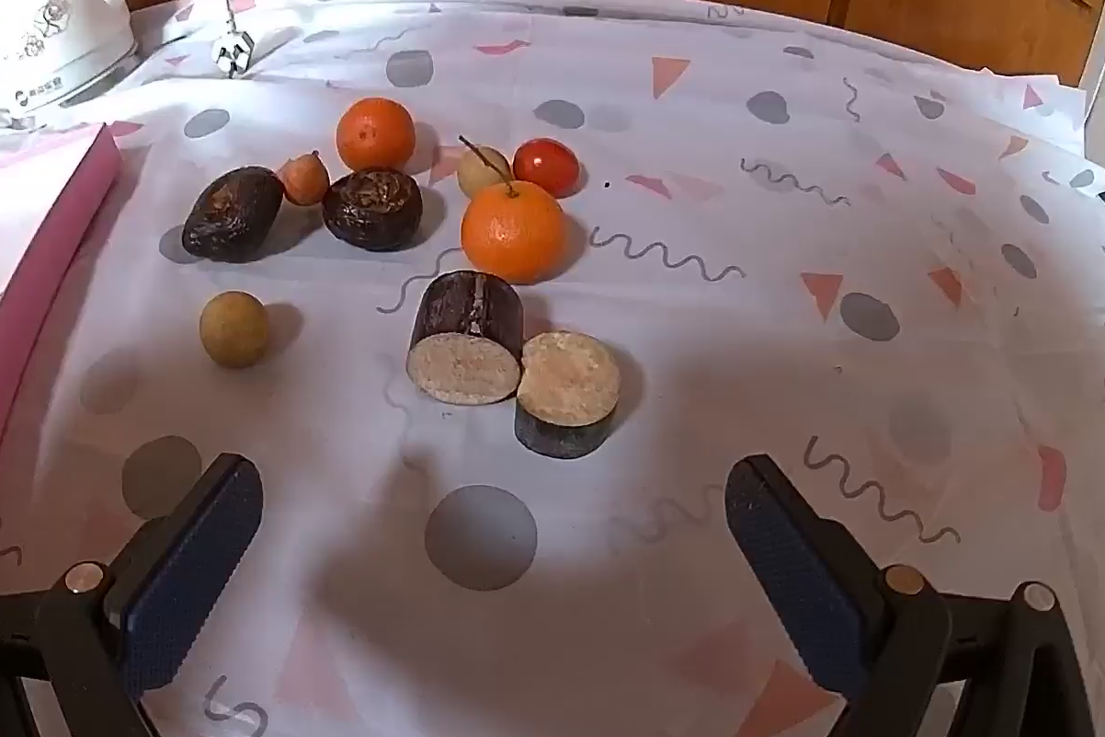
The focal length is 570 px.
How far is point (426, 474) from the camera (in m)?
0.16
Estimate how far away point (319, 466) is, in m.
0.16
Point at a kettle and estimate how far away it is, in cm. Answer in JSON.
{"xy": [57, 22], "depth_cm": 33.0}
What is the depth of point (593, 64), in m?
0.33
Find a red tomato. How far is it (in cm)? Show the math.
Pixel: (542, 163)
Edges: (517, 150), (577, 179)
Size in the image = sqrt((577 - 517)**2 + (179 - 150)**2) = 67 px
True size ~ 3.0 cm
Distance = focal length * true size / size in the image = 570 * 3.0 / 67 = 25.5 cm
